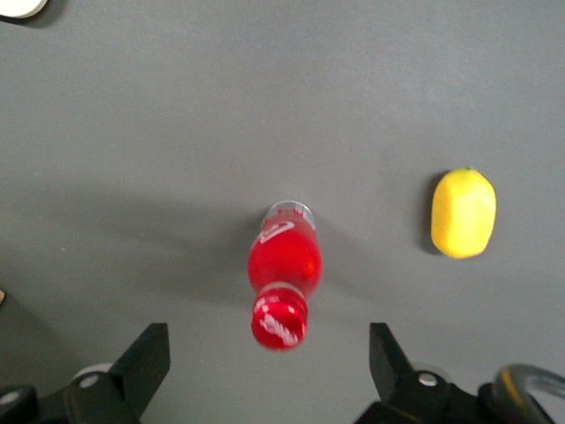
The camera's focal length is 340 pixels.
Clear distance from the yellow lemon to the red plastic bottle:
0.11 m
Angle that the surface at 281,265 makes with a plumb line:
25°
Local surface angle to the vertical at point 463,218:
75°
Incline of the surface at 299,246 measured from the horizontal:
73°
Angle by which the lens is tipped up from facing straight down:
13°
